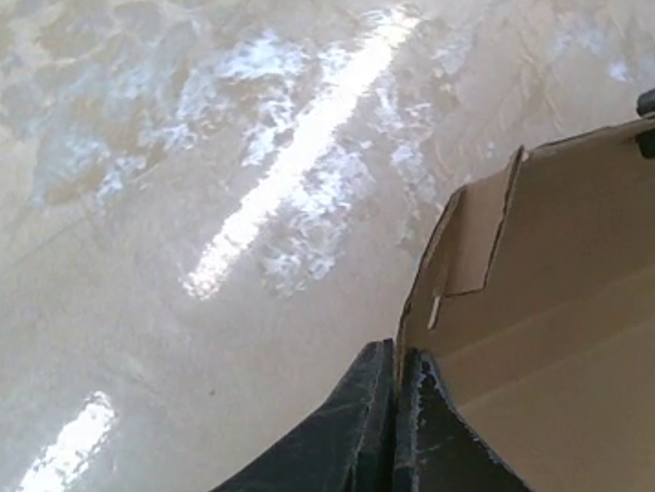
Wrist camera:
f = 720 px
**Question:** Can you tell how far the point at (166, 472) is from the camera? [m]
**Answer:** 0.252m

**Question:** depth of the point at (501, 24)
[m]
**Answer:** 0.281m

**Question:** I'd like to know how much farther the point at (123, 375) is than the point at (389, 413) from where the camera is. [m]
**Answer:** 0.149m

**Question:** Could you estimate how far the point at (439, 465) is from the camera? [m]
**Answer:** 0.085m

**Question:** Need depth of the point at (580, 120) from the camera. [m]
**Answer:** 0.278m

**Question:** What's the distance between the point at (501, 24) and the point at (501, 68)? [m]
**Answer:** 0.019m

